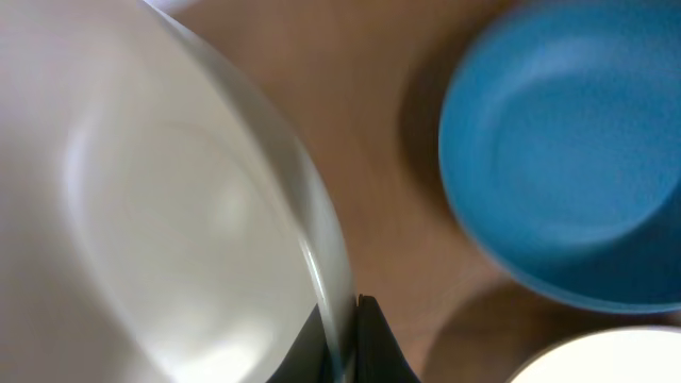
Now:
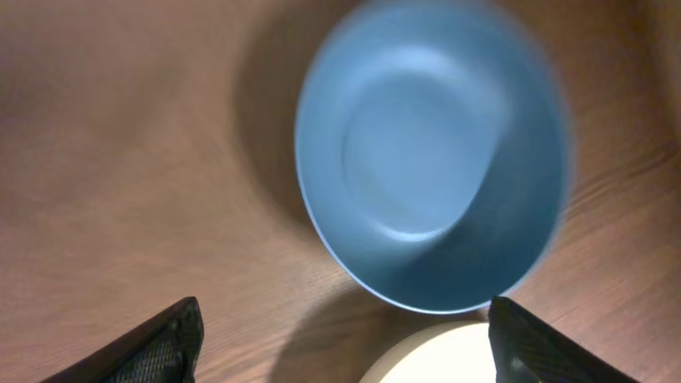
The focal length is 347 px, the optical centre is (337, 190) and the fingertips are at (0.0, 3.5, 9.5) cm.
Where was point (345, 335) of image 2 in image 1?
[501, 327]
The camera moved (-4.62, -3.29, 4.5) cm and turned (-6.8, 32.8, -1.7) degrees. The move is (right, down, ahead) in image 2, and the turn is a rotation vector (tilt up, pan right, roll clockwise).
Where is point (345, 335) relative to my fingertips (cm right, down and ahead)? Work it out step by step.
Same point in image 1: (501, 327)
Lens distortion: small
Without the rotation = (501, 327) rotated by (6.8, -32.8, 1.7) degrees = (286, 273)
Parallax in y = 273 − 335 = -62 px
Pixels from centre = 273 − 190 = 83 px
Depth = (focal length × move down − pixels from centre × move ahead) ÷ parallax = (347 × (-3.29) − 83 × 4.5) ÷ (-62) = (-1141.63 − 373.5) ÷ (-62) = -1515.13 ÷ (-62) = 24.4 cm
Right of the camera = (x − centre x) × depth ÷ focal length = (345 − 337) × 24.4 ÷ 347 = 0.6 cm
Down from the camera = (y − centre y) × depth ÷ focal length = (335 − 190) × 24.4 ÷ 347 = 10.2 cm
From the fingertips = (right, down, depth) − fingertips = (0.6, 10.2, 24.4) − (0.0, 3.5, 9.5) = (0.6, 6.7, 14.9) cm
If I closed now, would that point be between the fingertips? no
